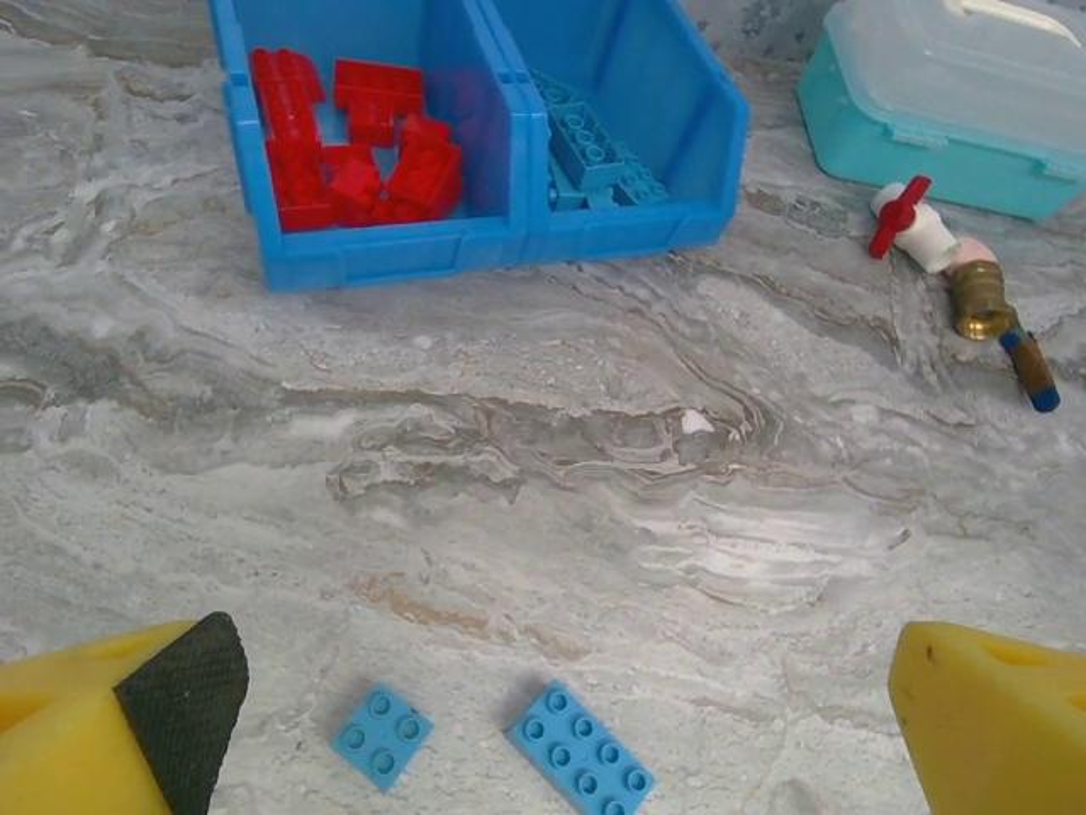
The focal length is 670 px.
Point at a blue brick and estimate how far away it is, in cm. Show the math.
Pixel: (386, 730)
Edge pixels: (353, 713), (410, 759)
Size in the image = sqrt((410 - 353)**2 + (759 - 713)**2) = 73 px
Real size ~ 3.1 cm
Depth = focal length * real size / size in the image = 670 * 3.1 / 73 = 28.5 cm
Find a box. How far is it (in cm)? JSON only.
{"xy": [632, 58], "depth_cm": 52.0}
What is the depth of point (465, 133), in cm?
44.2
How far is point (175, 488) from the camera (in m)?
0.335
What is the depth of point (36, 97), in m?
0.440
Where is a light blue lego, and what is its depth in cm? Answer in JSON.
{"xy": [582, 148], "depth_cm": 45.8}
